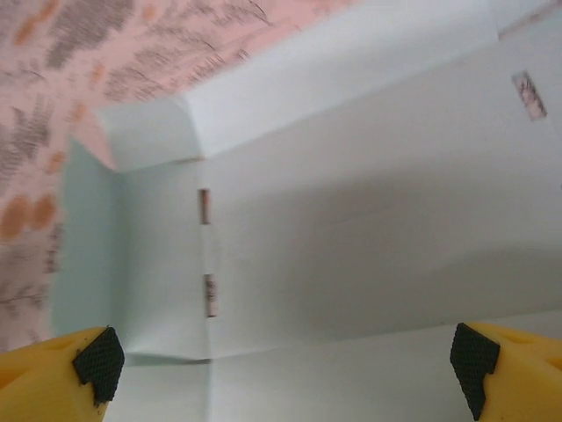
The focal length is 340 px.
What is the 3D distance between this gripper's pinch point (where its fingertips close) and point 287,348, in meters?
0.049

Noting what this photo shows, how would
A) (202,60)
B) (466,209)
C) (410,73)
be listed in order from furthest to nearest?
(202,60)
(410,73)
(466,209)

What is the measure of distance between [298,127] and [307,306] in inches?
3.30

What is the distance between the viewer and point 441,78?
0.463 ft

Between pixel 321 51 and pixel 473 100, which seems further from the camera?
pixel 321 51

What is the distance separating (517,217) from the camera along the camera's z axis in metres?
0.115

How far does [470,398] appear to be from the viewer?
3.43 inches

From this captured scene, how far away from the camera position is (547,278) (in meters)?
0.106

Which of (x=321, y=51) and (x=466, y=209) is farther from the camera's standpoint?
(x=321, y=51)

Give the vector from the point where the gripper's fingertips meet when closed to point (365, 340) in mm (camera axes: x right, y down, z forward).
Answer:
(29, 12, 32)

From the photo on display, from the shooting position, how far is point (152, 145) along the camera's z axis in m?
0.209

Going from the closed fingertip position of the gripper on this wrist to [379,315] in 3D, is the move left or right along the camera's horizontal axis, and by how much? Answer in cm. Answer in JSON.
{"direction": "right", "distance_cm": 3.4}

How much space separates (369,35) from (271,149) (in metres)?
0.072

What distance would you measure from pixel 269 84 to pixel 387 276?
11.8 cm

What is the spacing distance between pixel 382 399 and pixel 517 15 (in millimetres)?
155

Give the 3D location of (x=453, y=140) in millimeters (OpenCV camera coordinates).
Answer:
(66, -27, 132)

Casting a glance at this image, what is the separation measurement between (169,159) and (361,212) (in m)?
0.121

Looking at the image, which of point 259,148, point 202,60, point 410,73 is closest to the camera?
point 410,73

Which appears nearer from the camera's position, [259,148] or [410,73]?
[410,73]

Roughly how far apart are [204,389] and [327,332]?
0.063m

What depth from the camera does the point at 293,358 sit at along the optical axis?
135 millimetres

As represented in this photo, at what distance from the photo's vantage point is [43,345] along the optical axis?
79mm

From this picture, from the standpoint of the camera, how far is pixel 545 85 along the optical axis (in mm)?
122

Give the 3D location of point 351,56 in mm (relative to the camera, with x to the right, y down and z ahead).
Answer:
(33, -74, 165)

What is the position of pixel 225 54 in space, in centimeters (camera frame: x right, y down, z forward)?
(-3.6, -9.5, 20.8)

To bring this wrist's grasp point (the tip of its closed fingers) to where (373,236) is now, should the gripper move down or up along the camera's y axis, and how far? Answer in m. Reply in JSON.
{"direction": "up", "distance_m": 0.026}

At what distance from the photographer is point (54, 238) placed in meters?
0.234
